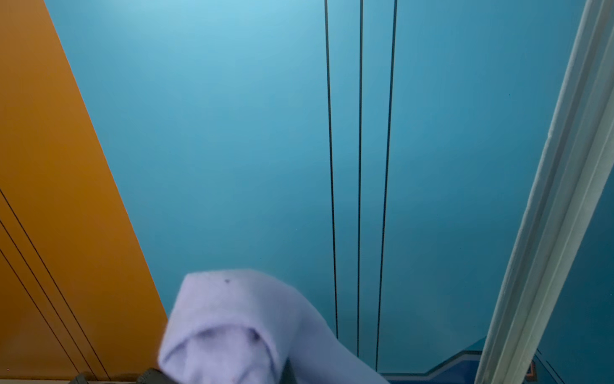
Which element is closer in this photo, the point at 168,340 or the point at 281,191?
the point at 168,340

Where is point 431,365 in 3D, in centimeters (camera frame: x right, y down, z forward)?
(22.9, 30.8, 56.2)

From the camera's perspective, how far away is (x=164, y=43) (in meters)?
0.321

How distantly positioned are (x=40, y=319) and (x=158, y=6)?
24.44 inches

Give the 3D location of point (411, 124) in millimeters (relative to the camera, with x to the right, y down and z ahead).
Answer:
(125, -77, 375)

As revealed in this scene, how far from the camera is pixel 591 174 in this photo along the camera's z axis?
363 millimetres

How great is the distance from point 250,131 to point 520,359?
0.534 meters

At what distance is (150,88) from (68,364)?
65.0 cm

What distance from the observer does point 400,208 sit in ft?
1.388

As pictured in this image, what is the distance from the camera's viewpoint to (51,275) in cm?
45.9

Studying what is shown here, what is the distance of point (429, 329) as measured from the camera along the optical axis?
524 mm

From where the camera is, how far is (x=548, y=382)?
45.3cm

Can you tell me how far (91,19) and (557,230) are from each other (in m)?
0.615

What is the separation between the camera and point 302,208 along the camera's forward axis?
0.418 meters

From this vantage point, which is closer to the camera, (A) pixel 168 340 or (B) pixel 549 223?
(A) pixel 168 340

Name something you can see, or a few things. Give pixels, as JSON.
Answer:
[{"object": "cloth", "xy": [243, 330]}]

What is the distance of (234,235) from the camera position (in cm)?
43.6

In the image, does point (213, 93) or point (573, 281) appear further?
point (573, 281)
